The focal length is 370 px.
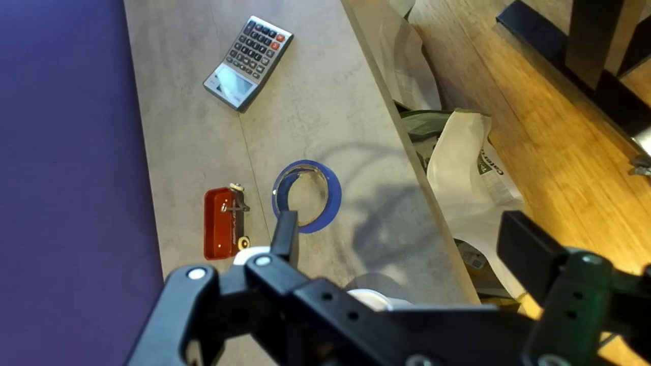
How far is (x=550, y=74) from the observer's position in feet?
3.614

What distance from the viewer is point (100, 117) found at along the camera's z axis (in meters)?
0.660

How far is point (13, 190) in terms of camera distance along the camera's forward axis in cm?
48.6

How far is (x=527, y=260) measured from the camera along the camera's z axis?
137 millimetres

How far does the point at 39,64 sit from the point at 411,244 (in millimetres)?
643

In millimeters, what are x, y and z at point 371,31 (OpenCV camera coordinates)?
(114, -405, 982)

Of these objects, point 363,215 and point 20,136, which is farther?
point 20,136

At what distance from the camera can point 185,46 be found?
2.298ft

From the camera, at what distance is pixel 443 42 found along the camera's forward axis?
127.8cm

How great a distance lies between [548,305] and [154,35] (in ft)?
2.787

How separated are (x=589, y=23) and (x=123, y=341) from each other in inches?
38.42

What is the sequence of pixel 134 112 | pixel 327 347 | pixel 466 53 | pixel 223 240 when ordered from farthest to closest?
1. pixel 466 53
2. pixel 134 112
3. pixel 223 240
4. pixel 327 347

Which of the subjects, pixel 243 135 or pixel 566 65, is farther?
pixel 566 65

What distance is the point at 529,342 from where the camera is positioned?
2.96 inches

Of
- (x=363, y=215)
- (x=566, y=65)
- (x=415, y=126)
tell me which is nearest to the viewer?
(x=363, y=215)

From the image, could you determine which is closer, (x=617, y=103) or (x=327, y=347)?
(x=327, y=347)

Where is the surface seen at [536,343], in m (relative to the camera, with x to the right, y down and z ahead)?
(0.042, 0.032, 0.075)

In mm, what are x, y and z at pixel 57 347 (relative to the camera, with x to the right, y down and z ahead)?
(-326, 196, 450)

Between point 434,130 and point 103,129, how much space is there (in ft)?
2.137

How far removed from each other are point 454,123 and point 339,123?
1.109ft

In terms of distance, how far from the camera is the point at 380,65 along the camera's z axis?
38.40 inches

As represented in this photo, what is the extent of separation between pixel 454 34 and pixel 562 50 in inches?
14.75

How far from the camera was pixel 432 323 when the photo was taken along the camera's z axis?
0.302ft
